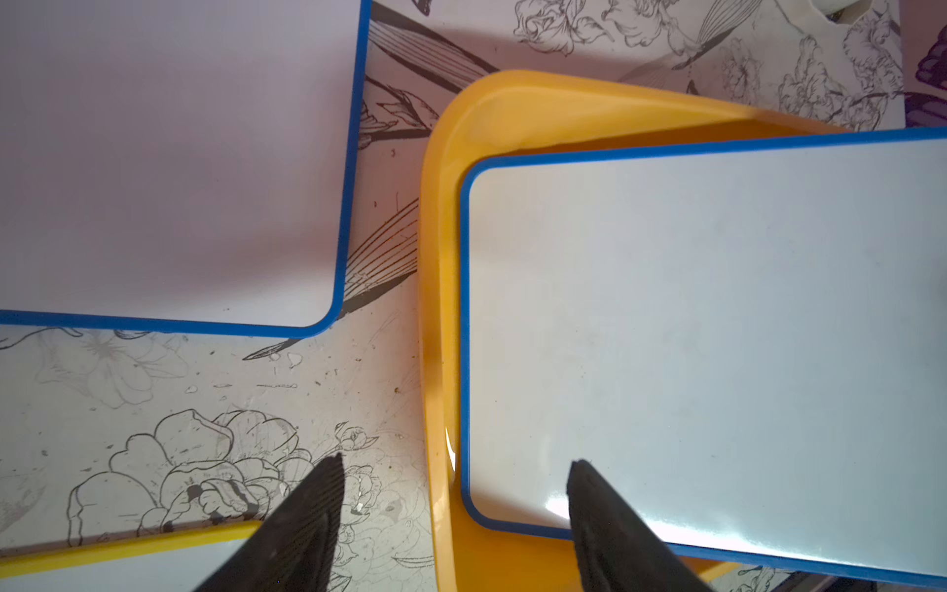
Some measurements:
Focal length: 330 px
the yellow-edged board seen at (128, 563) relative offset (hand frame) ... Left: 156 mm; down: 92 mm; forward: 23 mm
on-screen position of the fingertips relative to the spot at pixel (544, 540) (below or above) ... Above
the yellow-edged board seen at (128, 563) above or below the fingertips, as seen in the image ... Below
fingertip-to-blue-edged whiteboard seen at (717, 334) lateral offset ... Right: 139 mm
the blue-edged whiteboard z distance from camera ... 177 mm
